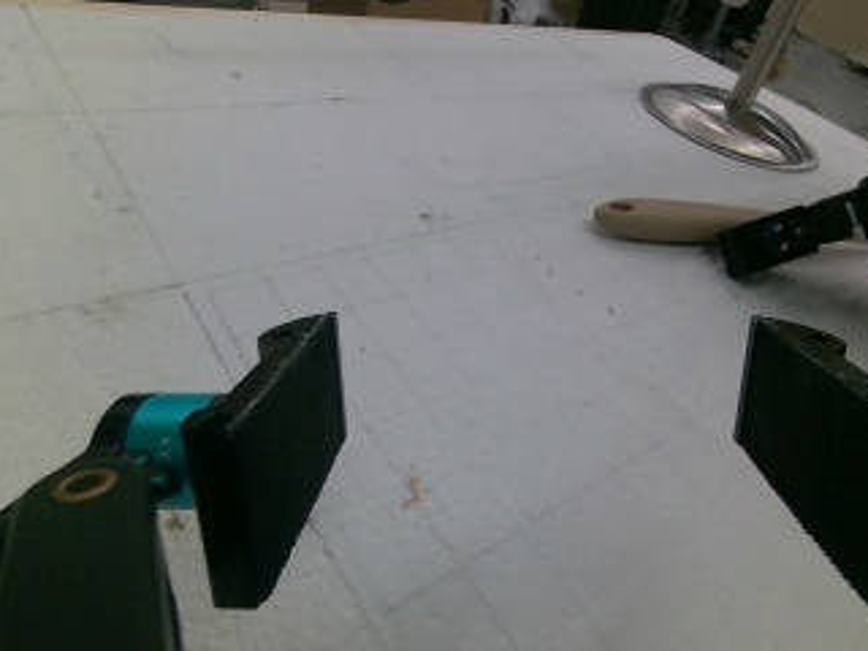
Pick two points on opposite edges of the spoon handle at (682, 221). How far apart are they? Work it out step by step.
True span: about 2.2 cm
Opposite edges: (681, 245), (684, 202)
Apparent span = sqrt((684 - 681)^2 + (245 - 202)^2) = 43 px
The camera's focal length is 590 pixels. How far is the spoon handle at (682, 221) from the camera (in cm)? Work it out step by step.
Distance = focal length * true span / apparent span = 590 * 2.2 / 43 = 30.2 cm
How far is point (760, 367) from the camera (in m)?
0.097
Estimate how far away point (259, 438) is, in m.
0.072
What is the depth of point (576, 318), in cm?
23.9
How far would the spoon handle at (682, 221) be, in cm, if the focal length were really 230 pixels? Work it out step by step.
Distance = focal length * true span / apparent span = 230 * 2.2 / 43 = 11.8 cm
